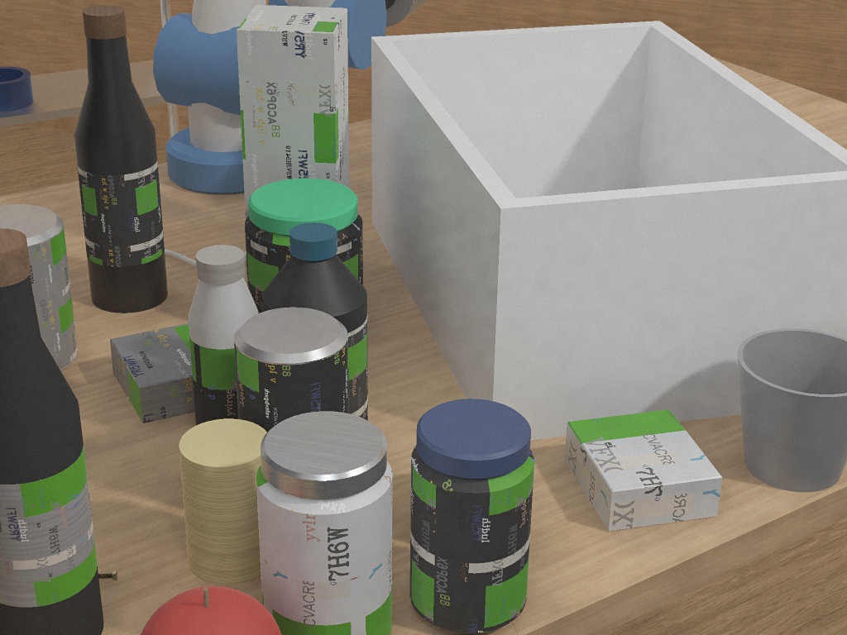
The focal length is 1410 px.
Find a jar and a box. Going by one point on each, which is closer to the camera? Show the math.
Jar: pixel (471, 515), depth ≈ 72.2 cm
Box: pixel (642, 470), depth ≈ 85.7 cm
Compare the depths: 72.2 < 85.7
Answer: jar
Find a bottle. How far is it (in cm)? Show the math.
Location: (118, 175)
Edge pixels: (77, 162), (156, 155)
Size in pixels = √((156 − 77)² + (162 − 155)²) = 79 px
Real size ≈ 5.8 cm
Distance = focal length × real size / size in pixels = 1410 × 5.8 / 79 = 103.5 cm
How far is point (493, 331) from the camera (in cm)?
90.2
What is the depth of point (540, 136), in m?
1.25
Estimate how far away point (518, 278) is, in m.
0.88
